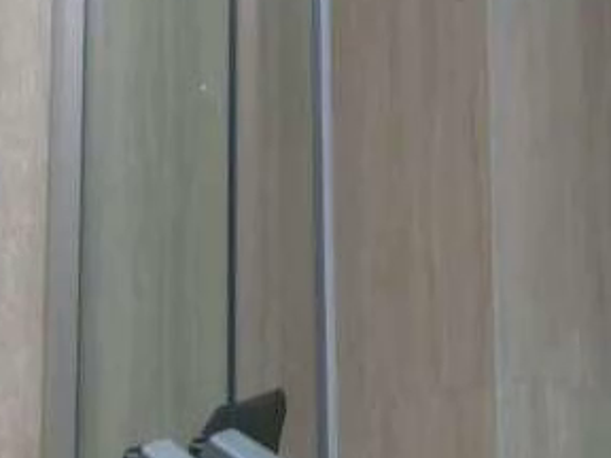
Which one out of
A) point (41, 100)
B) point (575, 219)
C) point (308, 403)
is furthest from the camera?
point (575, 219)

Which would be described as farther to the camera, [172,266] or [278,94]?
[172,266]

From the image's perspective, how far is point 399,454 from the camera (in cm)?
126.3

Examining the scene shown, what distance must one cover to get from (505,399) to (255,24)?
97.8 centimetres

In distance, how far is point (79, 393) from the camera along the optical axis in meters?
0.905

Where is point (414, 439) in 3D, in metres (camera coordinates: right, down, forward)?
(0.203, 0.294, 1.286)

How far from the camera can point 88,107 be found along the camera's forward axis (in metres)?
0.927

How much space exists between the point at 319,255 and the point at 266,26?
0.530 feet

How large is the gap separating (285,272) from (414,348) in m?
0.753

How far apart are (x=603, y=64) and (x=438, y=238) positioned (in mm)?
404

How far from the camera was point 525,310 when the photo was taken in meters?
1.355

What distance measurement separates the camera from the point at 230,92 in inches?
23.74

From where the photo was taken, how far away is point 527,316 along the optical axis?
1.350 metres

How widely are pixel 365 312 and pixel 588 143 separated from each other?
0.486 metres

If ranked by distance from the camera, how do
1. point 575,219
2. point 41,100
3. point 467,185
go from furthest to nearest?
point 467,185 → point 575,219 → point 41,100

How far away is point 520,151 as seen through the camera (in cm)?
137.6

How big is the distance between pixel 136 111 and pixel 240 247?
406 millimetres

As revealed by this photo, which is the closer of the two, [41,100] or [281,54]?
[281,54]

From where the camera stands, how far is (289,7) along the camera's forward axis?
0.603 metres

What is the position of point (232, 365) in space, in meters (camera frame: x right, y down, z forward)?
(-0.060, 0.085, 0.600)

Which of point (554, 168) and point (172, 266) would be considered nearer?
point (172, 266)

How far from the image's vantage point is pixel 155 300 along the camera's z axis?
38.47 inches

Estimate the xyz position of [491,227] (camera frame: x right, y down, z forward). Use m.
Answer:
(0.390, -0.002, 1.426)
